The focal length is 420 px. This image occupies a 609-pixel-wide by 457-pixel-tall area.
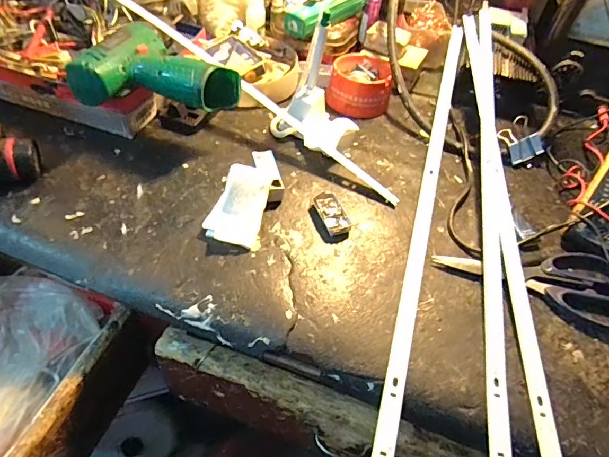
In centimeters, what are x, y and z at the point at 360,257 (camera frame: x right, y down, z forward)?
(5.3, 2.7, 39.1)

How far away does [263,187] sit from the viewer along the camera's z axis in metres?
0.39

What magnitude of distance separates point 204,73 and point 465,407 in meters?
0.37

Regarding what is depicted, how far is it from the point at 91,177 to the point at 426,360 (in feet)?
1.20

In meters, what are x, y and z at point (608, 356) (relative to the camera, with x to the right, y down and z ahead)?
(0.258, 0.108, 0.348)

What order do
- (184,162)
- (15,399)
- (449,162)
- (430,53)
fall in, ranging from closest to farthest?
(15,399) → (184,162) → (449,162) → (430,53)

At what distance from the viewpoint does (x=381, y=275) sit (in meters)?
0.38

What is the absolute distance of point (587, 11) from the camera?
521 mm

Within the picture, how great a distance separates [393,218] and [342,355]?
162mm

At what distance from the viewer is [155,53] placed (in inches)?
18.15

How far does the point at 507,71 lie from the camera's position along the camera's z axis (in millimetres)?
552

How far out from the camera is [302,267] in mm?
375

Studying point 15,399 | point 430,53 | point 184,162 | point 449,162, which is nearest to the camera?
point 15,399

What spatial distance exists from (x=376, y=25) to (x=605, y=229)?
387 mm

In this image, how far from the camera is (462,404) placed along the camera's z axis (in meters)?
0.31

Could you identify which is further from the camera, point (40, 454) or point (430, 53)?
point (430, 53)

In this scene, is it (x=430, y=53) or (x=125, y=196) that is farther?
(x=430, y=53)

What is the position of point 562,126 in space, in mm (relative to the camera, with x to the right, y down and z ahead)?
(363, -143, 578)

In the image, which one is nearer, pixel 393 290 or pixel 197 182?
pixel 393 290

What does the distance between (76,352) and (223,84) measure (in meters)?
0.30

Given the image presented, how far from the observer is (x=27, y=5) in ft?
1.86

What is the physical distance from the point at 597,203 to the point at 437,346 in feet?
0.75

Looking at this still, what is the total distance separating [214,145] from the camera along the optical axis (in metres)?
0.48
